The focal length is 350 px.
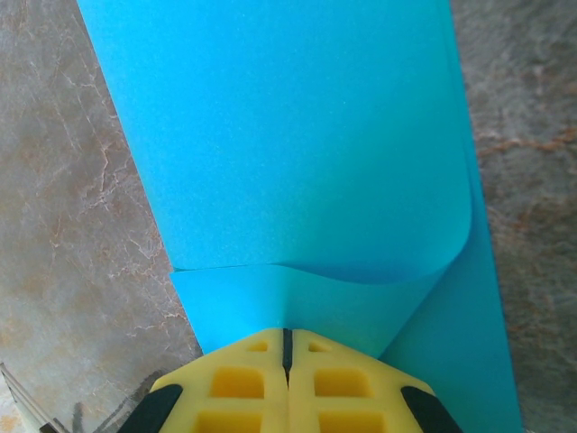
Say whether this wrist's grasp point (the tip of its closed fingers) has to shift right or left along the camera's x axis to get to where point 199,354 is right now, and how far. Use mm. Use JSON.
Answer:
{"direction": "left", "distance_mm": 35}

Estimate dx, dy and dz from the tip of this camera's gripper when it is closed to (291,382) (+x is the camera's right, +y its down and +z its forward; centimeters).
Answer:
(0.0, -0.4, -2.9)

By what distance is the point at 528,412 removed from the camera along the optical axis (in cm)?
6.1

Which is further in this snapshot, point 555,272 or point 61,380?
point 61,380

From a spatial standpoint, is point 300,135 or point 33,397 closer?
point 300,135

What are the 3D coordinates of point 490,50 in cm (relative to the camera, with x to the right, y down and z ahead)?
(2.7, -2.2, 4.8)

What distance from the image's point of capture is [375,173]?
0.217ft

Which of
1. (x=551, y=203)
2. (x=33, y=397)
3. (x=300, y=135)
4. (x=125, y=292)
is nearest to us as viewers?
(x=551, y=203)

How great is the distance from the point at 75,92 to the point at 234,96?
0.259ft

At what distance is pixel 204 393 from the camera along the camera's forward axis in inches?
2.43

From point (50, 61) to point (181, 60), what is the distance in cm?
7.5

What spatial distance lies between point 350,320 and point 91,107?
0.110 m

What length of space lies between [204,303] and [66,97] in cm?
9.2

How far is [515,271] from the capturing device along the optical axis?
0.181 ft

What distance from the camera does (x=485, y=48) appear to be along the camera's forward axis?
0.048m

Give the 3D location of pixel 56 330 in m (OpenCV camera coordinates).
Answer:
(-0.174, 0.086, 0.257)

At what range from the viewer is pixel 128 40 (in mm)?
96

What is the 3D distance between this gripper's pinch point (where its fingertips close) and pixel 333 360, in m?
0.022

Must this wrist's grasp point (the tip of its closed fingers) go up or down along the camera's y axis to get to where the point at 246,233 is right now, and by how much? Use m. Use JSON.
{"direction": "up", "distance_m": 0.030}

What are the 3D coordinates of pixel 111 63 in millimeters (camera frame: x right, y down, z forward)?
(-54, -45, 104)

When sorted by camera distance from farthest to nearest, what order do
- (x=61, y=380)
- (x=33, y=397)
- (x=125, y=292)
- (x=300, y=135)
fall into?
(x=33, y=397) → (x=61, y=380) → (x=125, y=292) → (x=300, y=135)

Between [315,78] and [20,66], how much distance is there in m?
0.145

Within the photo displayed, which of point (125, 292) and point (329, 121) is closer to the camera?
point (329, 121)

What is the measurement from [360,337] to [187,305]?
0.067 m

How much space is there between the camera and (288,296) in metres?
0.091

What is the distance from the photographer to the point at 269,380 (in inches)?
2.61

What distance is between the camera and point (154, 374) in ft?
0.538
